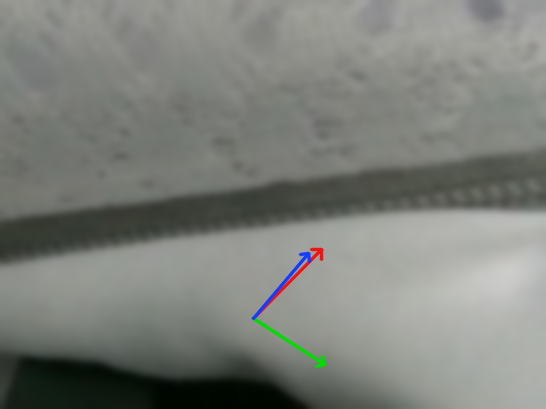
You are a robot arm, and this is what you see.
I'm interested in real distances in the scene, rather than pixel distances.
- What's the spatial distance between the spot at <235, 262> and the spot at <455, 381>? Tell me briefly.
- It comes to 0.02m.
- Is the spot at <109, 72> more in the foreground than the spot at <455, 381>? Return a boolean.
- false
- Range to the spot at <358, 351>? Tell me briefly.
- The camera is 0.07m from the spot at <358, 351>.
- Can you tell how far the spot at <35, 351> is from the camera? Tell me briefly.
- It's roughly 0.07m from the lens.
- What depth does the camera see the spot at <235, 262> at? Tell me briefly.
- About 0.07m.
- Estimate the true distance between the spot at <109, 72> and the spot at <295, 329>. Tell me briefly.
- About 0.04m.
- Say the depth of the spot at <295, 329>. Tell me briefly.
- The spot at <295, 329> sits about 0.07m away.
